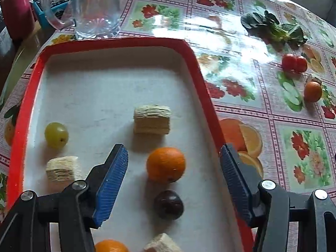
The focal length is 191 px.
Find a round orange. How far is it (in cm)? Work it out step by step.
Position in the image: (165, 164)
Edge pixels: (146, 164), (186, 164)
Size in the image = 186 - 146 = 40 px
Physical size ~ 3.4 cm
Distance from the camera = focal length * physical size / size in the image = 191 * 3.4 / 40 = 16.2 cm
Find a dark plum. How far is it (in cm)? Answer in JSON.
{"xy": [168, 205], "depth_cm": 13.7}
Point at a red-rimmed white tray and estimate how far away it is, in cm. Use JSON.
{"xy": [117, 46], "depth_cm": 24.9}
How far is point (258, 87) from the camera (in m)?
0.27
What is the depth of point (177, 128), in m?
0.21
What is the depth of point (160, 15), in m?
0.34
